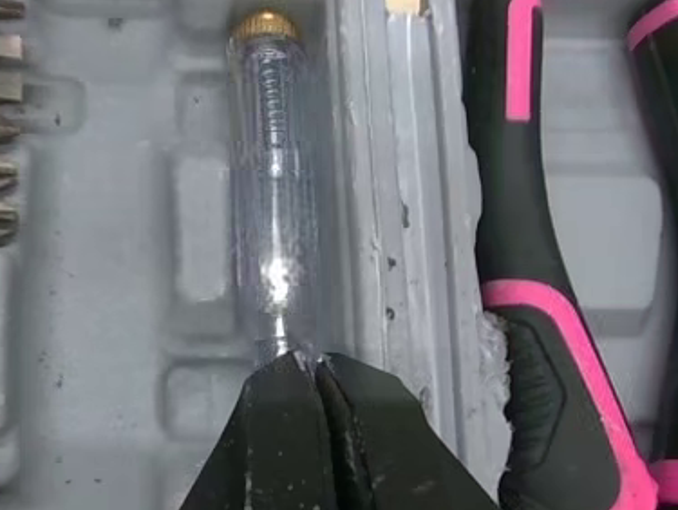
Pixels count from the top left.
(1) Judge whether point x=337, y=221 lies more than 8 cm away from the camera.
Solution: Yes
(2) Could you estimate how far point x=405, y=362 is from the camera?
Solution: 10.5 cm
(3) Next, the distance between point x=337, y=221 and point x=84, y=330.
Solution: 4.3 cm
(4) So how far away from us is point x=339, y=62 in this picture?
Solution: 11.8 cm
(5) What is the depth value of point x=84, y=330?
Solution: 10.8 cm
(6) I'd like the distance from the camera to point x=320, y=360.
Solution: 10.2 cm
